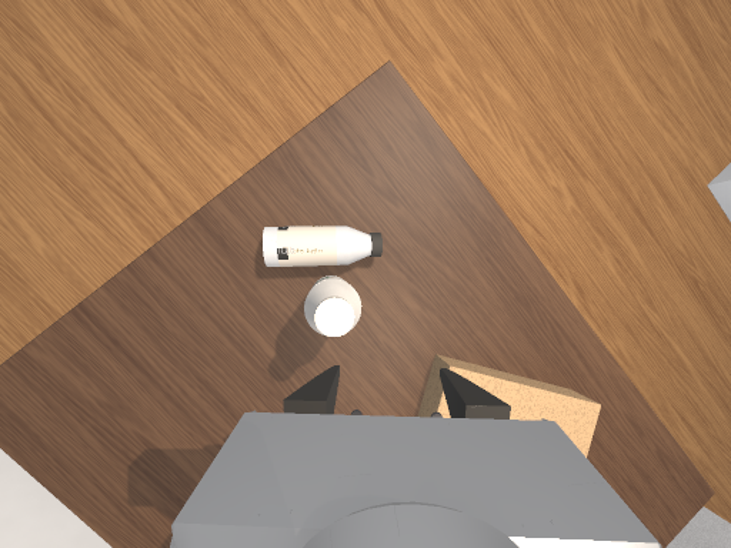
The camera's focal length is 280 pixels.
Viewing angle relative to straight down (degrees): 8
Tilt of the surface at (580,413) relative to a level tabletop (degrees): 0
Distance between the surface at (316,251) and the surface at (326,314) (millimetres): 125
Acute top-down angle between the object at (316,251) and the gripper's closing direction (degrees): 2
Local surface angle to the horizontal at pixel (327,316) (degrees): 0
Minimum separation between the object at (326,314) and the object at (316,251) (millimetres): 13
